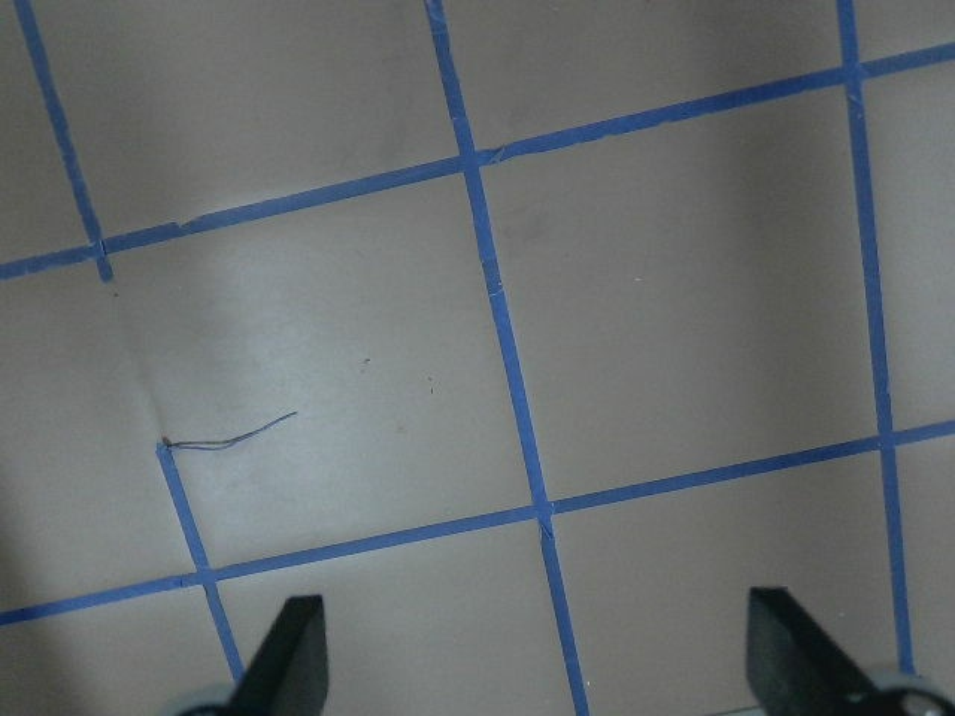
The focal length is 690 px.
The gripper should point straight at the blue tape grid at column 854, row 73. How far must it move in each in-plane direction?
a: left 21 centimetres; down 20 centimetres b: left 21 centimetres; up 20 centimetres c: right 21 centimetres; down 20 centimetres d: right 21 centimetres; up 20 centimetres
d

Give the along-axis distance from the fingertip plane to the blue tape grid at column 854, row 73.
a: 60 centimetres b: 270 centimetres c: 29 centimetres d: 128 centimetres
c

